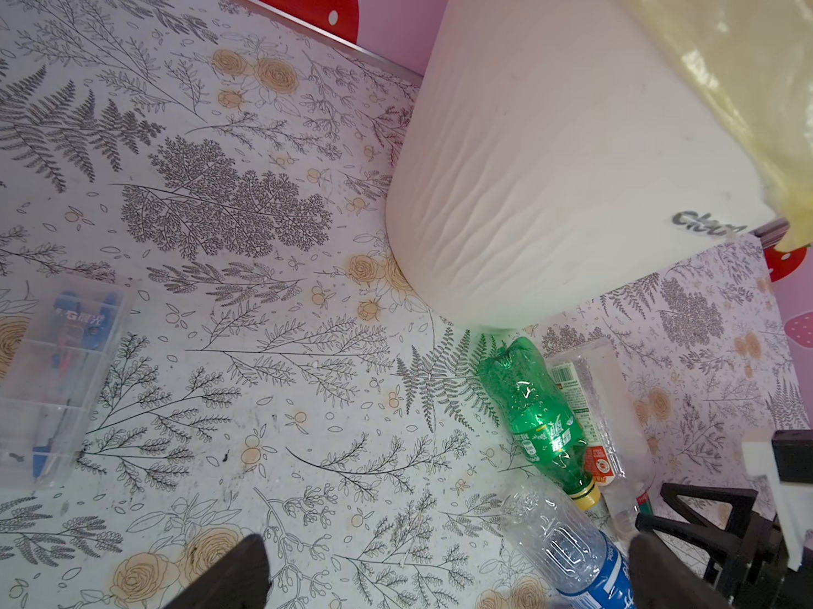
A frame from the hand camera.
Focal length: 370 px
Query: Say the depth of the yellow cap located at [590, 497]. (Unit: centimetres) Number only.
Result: 35.1
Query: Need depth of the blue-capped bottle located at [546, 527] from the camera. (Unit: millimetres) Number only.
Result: 305
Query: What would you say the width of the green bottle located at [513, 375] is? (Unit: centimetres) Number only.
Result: 5.4
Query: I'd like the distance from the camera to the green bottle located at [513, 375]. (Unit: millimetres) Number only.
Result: 340
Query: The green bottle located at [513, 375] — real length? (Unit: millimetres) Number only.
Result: 165
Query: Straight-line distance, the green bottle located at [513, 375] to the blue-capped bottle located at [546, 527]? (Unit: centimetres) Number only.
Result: 12.1
